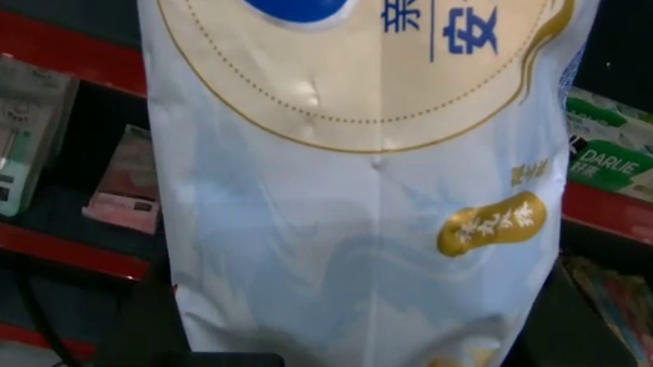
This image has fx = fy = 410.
Q1. Tell me how far into the scene the surface at (593, 139) sits, measured from the camera. Measure in cm. Roughly is fine. Digits only.
A1. 40

Q2. Can you tell how far the surface at (591, 206) is from the camera, in cm? Roughly is fine. Digits only.
A2. 45

Q3. Where along the depth axis is the surface at (0, 126), counting from the camera, in cm? Roughly is fine. Digits only.
A3. 64

Q4. what depth is the surface at (91, 313) at
Measure in cm. Roughly is fine. Digits only.
A4. 94

Q5. Find the distance between the surface at (642, 356) and the camera. Measure in cm. Roughly is fine. Digits only.
A5. 83

